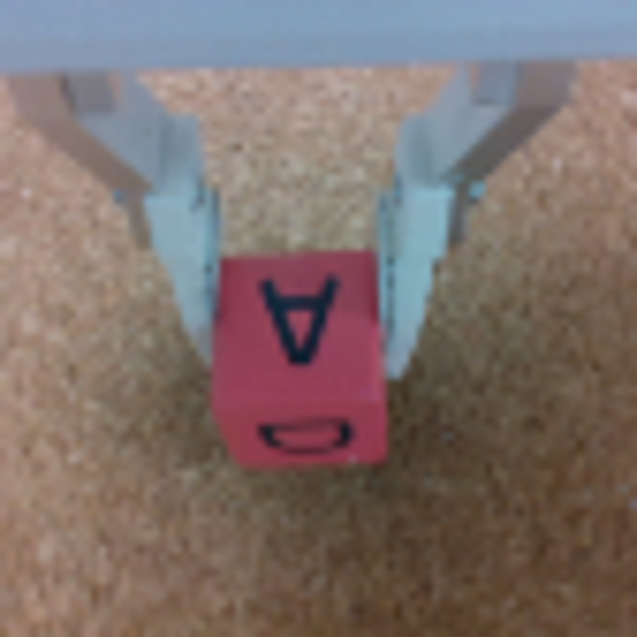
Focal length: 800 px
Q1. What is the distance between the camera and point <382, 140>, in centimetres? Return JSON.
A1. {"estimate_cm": 25.0}

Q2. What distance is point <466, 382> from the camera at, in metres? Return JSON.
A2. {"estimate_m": 0.209}

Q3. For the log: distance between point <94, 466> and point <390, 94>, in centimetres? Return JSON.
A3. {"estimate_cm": 14.7}

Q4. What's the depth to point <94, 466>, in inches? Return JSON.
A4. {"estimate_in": 8.0}

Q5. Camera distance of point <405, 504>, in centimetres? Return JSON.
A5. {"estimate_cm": 19.5}

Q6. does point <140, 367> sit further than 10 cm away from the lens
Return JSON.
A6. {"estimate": true}

